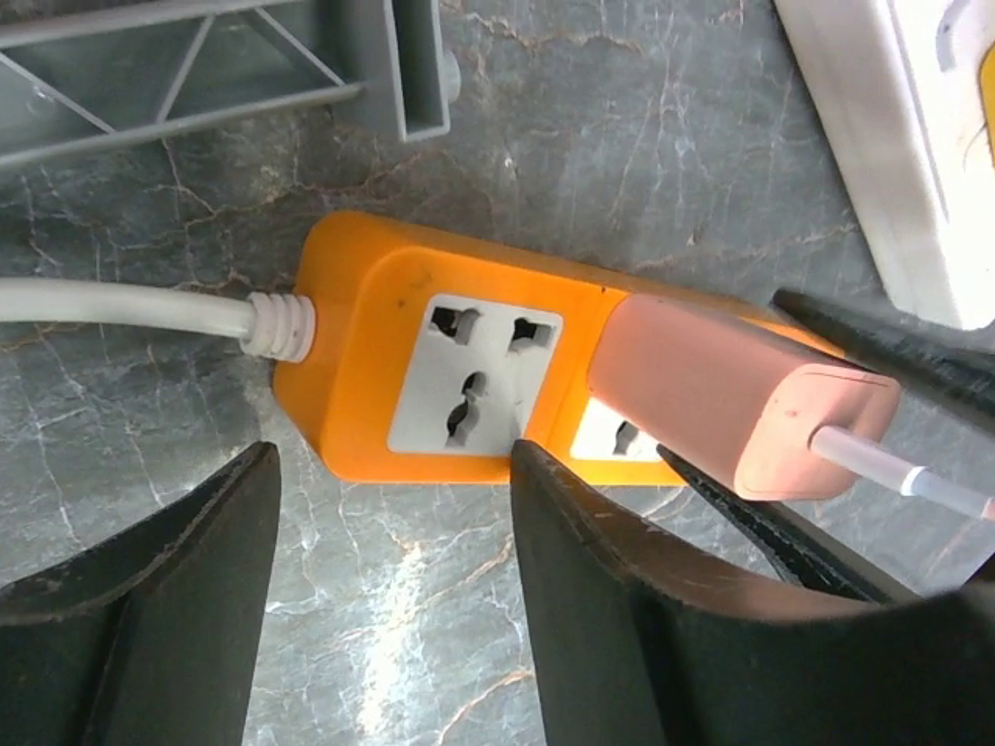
<question>Scanning this image right to left, as in Arabic, would you reach the long white power strip seen at x=891, y=53 after or before the centre?</question>
<answer>before</answer>
<question>From the camera's point of view, which way should the gripper move to reach the long white power strip seen at x=891, y=53, right or left?</question>
<answer>right</answer>
